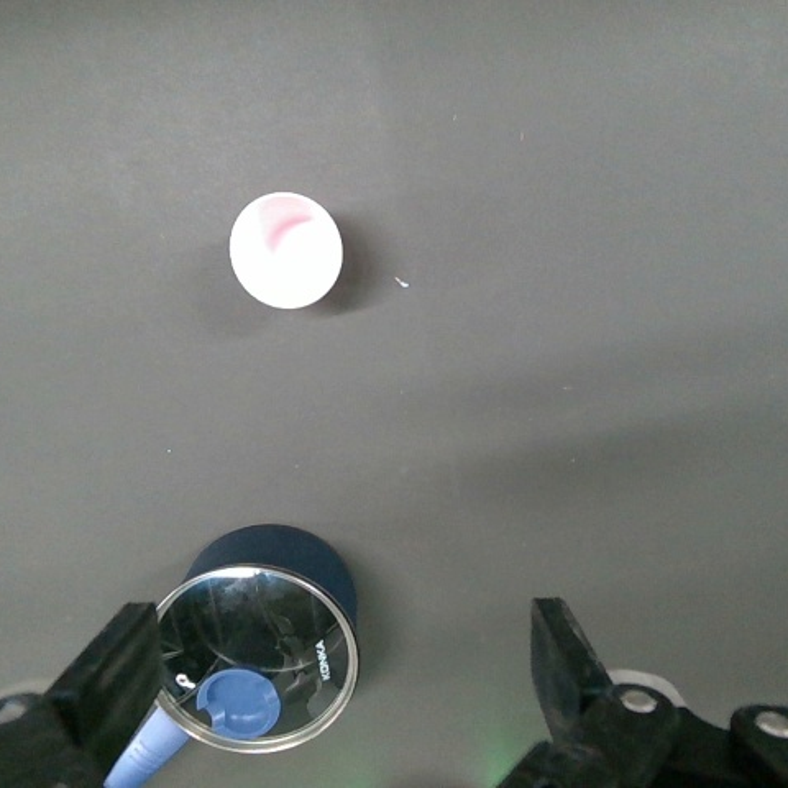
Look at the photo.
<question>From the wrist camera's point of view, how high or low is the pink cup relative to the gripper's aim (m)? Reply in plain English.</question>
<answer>0.150 m up relative to the gripper axis.</answer>
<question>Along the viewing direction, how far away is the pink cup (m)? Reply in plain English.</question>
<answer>I'd say 0.501 m.</answer>
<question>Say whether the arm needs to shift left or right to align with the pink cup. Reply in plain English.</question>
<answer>For the pink cup, it's left.</answer>
